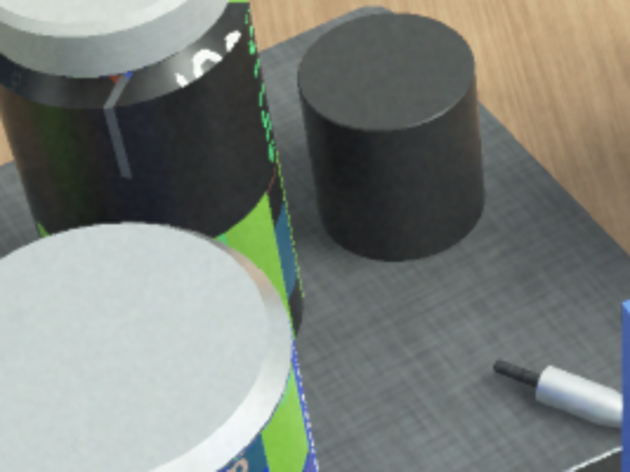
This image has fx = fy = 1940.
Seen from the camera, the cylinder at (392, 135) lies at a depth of 49 centimetres.
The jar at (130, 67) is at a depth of 42 centimetres.
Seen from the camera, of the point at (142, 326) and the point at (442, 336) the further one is the point at (442, 336).
